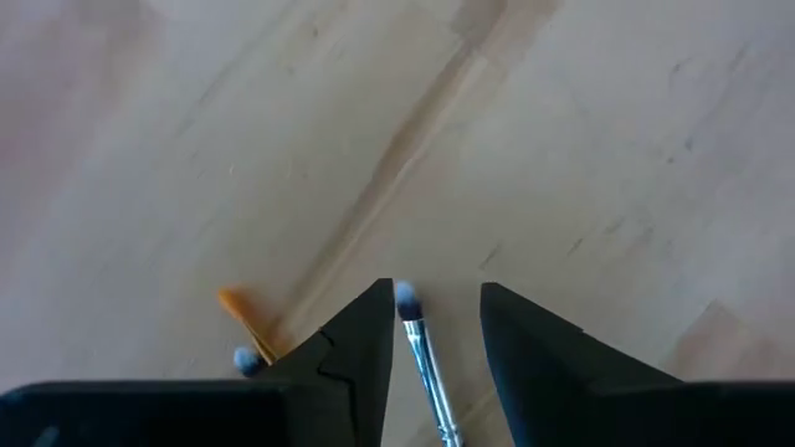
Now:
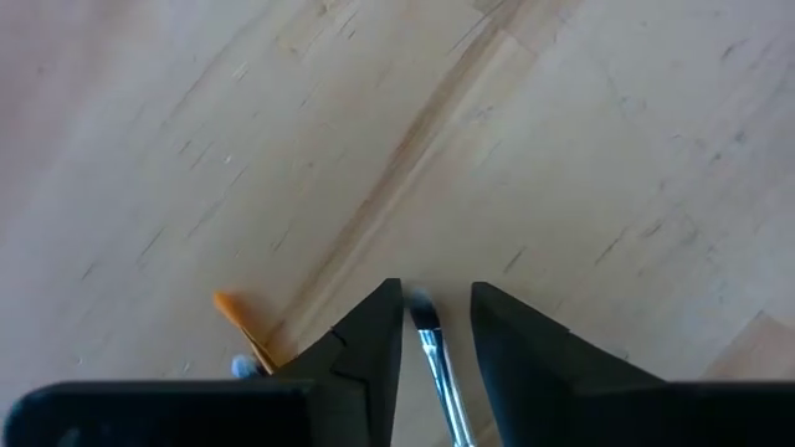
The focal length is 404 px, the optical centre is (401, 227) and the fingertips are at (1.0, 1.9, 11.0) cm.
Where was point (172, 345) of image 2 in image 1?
[179, 339]
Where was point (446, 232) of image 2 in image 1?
[430, 230]
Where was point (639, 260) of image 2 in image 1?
[603, 255]
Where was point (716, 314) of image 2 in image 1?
[674, 303]
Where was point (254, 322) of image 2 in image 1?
[254, 316]
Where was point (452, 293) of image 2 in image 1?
[435, 285]
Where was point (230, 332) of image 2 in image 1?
[232, 325]
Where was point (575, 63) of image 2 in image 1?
[541, 79]
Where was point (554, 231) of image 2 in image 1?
[529, 228]
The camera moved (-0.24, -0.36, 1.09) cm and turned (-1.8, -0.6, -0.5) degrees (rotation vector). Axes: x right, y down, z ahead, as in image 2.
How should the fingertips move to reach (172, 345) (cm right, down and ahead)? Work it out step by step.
Same point in image 1: (179, 339)
Lens distortion: small
With the camera's turn undone = (179, 339) rotated by (1.8, 0.6, 0.5) degrees = (185, 323)
Disparity in y = 323 - 345 = -22 px
Pixels from centre = 323 - 227 = 96 px
Depth = (focal length · move down - pixels from centre · move ahead) / disparity = (404 · (-0.36) - 96 · 1.09) / (-22) = (-145.44 - 104.64) / (-22) = -250.08 / (-22) = 11.4 cm
Right of the camera = (x - centre x) · depth / focal length = (172 - 401) · 11.4 / 404 = -6.5 cm
Down from the camera = (y - centre y) · depth / focal length = (345 - 227) · 11.4 / 404 = 3.3 cm
Offset = (right, down, depth) - fingertips = (-6.5, 3.3, 11.4) - (1.0, 1.9, 11.0) = (-7.5, 1.4, 0.4) cm
Between the fingers? no
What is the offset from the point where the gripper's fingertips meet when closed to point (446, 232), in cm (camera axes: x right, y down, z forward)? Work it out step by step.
Same point in image 1: (430, 230)
Lens distortion: small
With the camera's turn undone = (430, 230) rotated by (1.8, 0.6, 0.5) degrees = (434, 218)
Disparity in y = 218 - 232 = -14 px
Pixels from centre = 218 - 227 = -9 px
Depth = (focal length · move down - pixels from centre · move ahead) / disparity = (404 · (-0.36) - (-9) · 1.09) / (-14) = (-145.44 - (-9.81)) / (-14) = -135.63 / (-14) = 9.7 cm
Right of the camera = (x - centre x) · depth / focal length = (446 - 401) · 9.7 / 404 = 1.1 cm
Down from the camera = (y - centre y) · depth / focal length = (232 - 227) · 9.7 / 404 = 0.1 cm
Offset = (right, down, depth) - fingertips = (1.1, 0.1, 9.7) - (1.0, 1.9, 11.0) = (0.1, -1.8, -1.3) cm
Between the fingers? no
